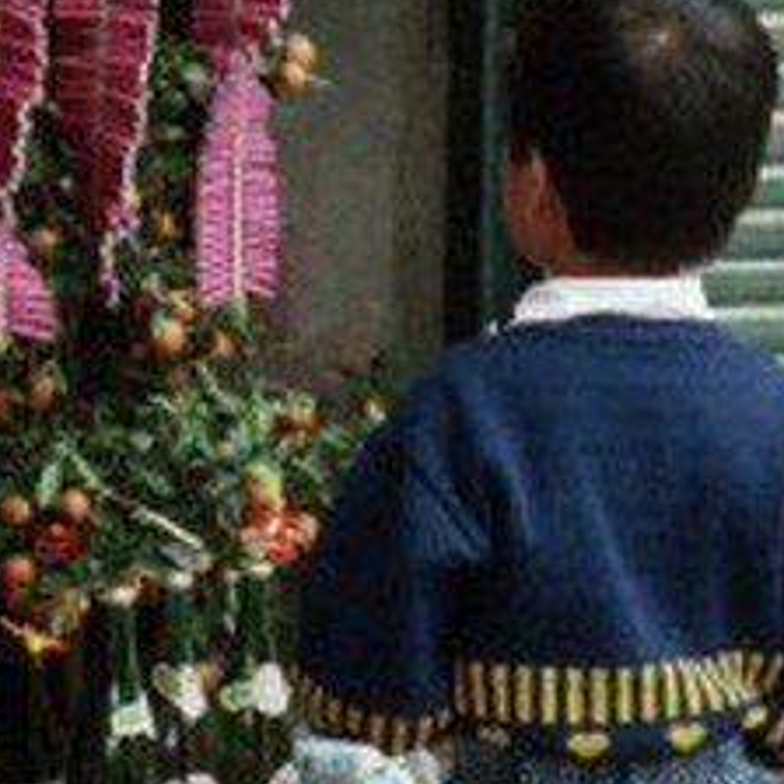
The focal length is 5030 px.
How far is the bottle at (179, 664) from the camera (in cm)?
569.1
